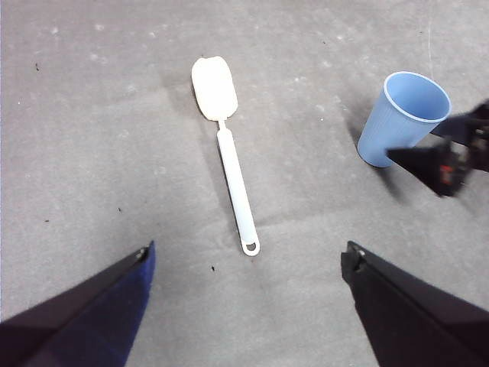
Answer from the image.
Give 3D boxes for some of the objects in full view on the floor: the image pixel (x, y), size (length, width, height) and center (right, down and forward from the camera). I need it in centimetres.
white spatula: [215, 92], [25.9, 5.0, 5.3], [-1.4, -4.5, 42.6] cm

